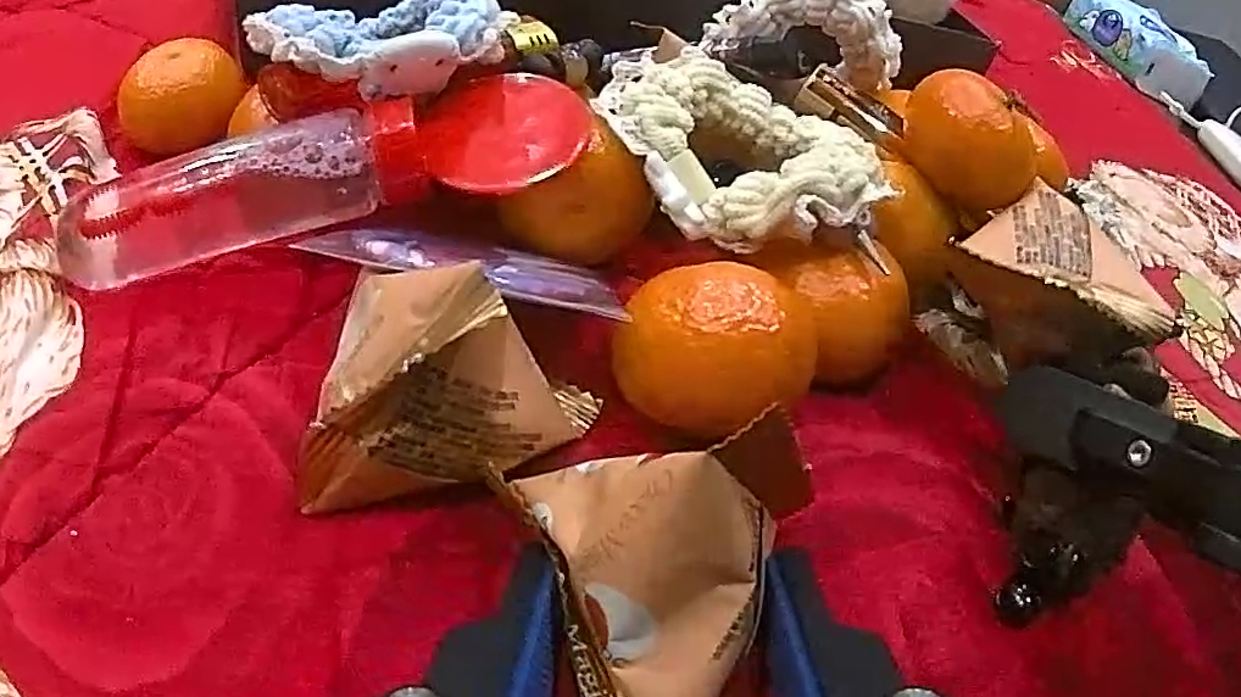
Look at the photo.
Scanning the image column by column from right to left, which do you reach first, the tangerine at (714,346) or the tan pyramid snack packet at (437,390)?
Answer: the tangerine
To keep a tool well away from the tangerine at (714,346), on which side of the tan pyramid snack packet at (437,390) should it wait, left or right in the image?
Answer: left
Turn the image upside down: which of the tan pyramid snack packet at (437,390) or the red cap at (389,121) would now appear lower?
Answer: the red cap
